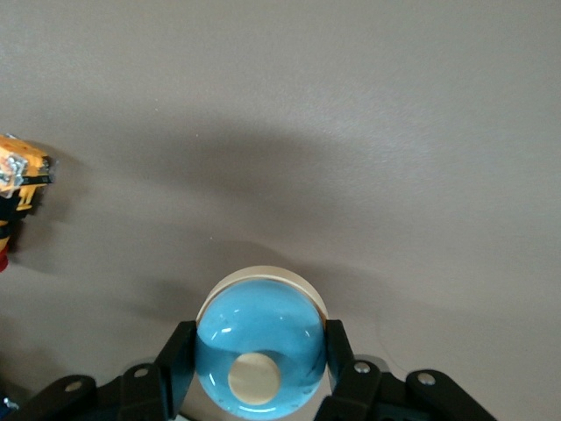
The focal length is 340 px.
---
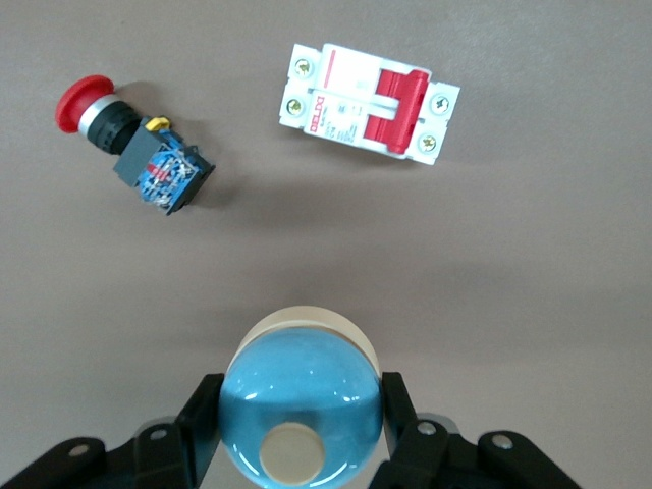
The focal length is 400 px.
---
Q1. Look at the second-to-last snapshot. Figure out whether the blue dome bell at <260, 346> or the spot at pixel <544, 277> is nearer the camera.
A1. The blue dome bell at <260, 346>, it seems.

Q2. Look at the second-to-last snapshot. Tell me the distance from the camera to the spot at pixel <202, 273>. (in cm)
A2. Maybe 21 centimeters.

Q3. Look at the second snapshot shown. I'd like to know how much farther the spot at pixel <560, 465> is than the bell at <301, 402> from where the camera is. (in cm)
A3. Close to 16 centimeters.

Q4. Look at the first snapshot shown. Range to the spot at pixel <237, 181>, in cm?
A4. It's 20 centimeters away.

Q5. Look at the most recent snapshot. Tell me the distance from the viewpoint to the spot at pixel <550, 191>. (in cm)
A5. It's roughly 22 centimeters from the lens.

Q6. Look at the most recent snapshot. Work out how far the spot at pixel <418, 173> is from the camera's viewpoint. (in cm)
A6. Around 23 centimeters.

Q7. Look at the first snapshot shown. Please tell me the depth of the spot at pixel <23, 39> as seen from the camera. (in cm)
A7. Somewhere near 19 centimeters.

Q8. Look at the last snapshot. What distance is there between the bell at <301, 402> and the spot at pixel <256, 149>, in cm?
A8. Just about 16 centimeters.

